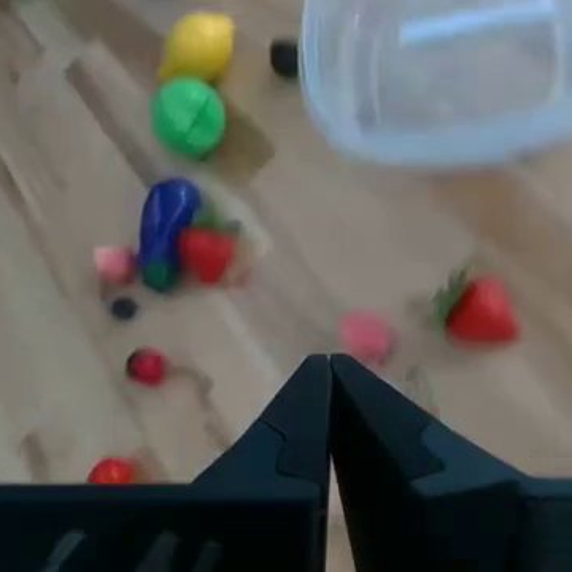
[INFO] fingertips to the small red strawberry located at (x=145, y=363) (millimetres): 226
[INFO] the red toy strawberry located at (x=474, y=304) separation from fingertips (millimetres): 149
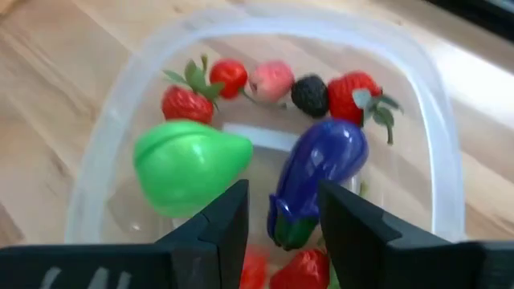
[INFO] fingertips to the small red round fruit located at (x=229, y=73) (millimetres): 92
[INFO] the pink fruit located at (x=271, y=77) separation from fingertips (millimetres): 82
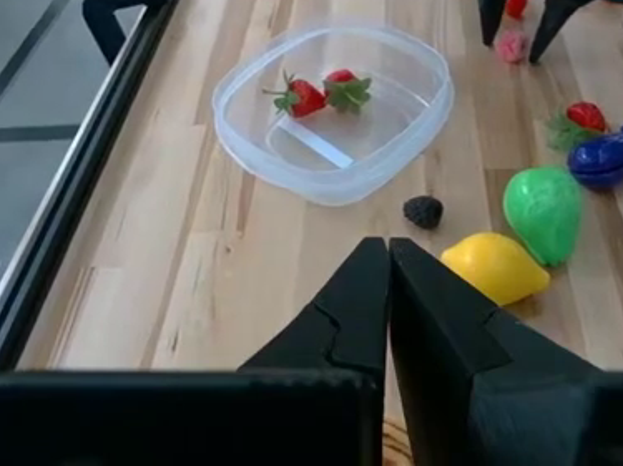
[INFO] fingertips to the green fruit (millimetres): 248
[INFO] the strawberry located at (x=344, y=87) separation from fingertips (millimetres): 377
